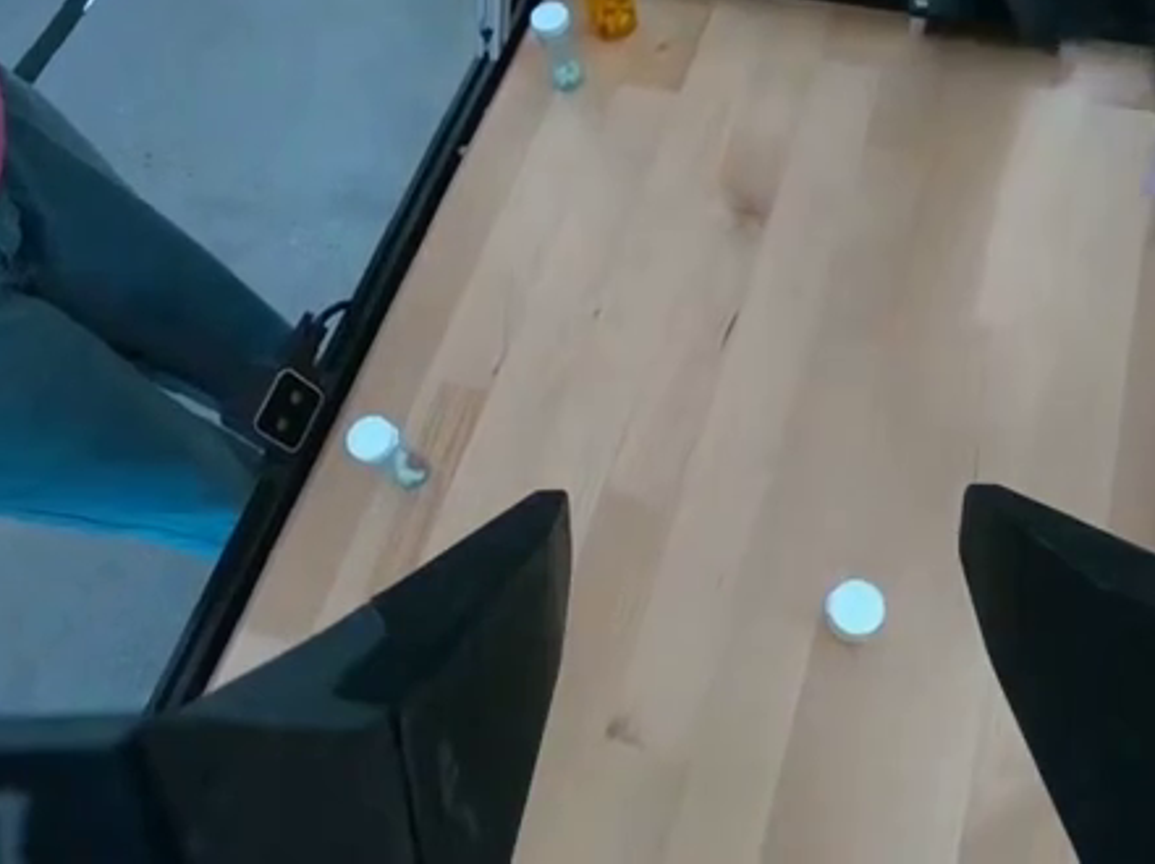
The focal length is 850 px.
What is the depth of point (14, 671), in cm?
136.4
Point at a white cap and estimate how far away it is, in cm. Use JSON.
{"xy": [852, 600], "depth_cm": 40.7}
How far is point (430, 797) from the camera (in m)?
0.064
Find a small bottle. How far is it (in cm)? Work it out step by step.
Location: (551, 17)
Endpoints: (543, 2), (576, 88)
Size in the image = sqrt((576 - 543)**2 + (88 - 2)**2) = 92 px
True size ~ 6.5 cm
Distance = focal length * true size / size in the image = 850 * 6.5 / 92 = 60.1 cm
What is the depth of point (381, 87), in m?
1.741
